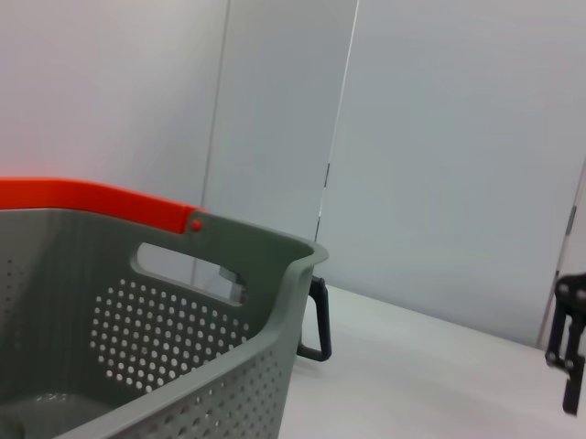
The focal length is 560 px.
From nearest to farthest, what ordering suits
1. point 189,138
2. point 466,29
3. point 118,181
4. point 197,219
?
point 197,219 → point 118,181 → point 189,138 → point 466,29

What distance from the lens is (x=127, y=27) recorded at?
0.483 m

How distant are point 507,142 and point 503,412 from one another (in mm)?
414

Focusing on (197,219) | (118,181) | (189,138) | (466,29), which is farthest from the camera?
(466,29)

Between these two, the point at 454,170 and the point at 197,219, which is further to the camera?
the point at 454,170

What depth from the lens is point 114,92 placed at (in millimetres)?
488

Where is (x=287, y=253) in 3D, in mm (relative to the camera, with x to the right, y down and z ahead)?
(1, 21, 386)

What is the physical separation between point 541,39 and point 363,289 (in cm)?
47.1

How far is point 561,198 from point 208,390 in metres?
0.720

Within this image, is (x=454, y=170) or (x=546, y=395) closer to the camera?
(x=546, y=395)

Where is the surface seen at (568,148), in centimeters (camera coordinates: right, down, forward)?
(40.3, -10.7, 80.8)

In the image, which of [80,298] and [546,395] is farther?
[546,395]

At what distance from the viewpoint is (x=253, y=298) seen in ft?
1.333

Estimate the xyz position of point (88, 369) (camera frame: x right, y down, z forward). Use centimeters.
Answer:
(-16.8, 12.4, 47.6)

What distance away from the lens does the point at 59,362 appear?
0.475 m

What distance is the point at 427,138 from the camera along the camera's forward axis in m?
0.892

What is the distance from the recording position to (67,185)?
0.456 metres

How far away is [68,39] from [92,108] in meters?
0.058

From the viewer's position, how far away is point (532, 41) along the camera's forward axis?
0.813 meters

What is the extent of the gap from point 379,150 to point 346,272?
0.720 feet

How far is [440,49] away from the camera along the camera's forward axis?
34.16 inches

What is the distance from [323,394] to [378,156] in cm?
47.3

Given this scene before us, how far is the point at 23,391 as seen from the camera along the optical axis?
1.521ft
